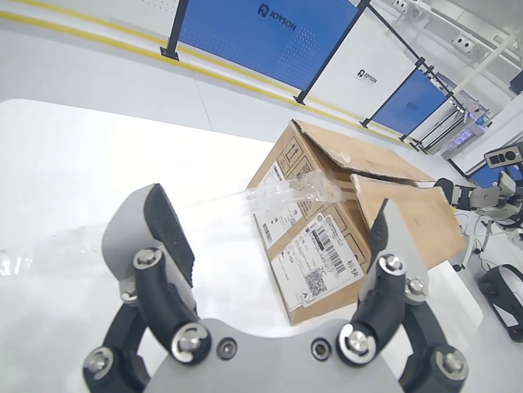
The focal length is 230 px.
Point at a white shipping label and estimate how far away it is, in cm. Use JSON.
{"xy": [318, 262], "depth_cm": 26.7}
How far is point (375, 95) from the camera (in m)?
3.051
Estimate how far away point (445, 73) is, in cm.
492.7
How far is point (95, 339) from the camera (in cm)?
19.8
